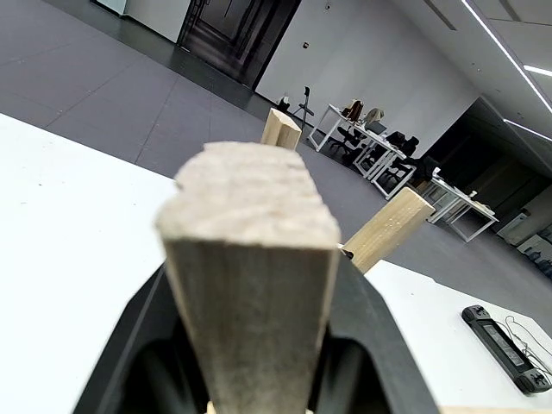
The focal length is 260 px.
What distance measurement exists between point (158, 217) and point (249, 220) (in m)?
0.016

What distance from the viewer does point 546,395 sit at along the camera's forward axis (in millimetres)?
597

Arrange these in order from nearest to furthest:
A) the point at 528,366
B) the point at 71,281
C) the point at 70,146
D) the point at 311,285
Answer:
1. the point at 311,285
2. the point at 71,281
3. the point at 70,146
4. the point at 528,366

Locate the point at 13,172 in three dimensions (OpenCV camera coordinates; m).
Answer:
(-0.311, -0.054, 0.309)

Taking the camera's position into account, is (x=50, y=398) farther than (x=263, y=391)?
Yes

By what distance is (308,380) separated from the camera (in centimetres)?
6.3

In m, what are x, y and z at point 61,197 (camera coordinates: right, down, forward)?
(-0.258, -0.023, 0.320)

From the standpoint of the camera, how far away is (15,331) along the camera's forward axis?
0.205 meters

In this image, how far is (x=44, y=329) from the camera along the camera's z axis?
0.712ft

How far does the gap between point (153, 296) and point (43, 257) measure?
0.279 meters

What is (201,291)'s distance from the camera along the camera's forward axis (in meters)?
0.052

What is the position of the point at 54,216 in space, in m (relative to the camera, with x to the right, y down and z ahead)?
(-0.247, 0.000, 0.296)

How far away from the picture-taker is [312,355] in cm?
6.0

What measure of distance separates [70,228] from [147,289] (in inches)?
11.99

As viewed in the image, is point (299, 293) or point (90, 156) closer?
point (299, 293)

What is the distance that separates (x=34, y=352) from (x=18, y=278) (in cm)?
7.2

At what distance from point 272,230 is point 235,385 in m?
0.044

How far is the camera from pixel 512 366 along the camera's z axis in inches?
22.75

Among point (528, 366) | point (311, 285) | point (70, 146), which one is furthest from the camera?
point (528, 366)

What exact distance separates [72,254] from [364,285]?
0.315 metres

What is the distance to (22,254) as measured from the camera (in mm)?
249

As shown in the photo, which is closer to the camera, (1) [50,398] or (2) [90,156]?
(1) [50,398]

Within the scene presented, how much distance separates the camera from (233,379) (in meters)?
0.064
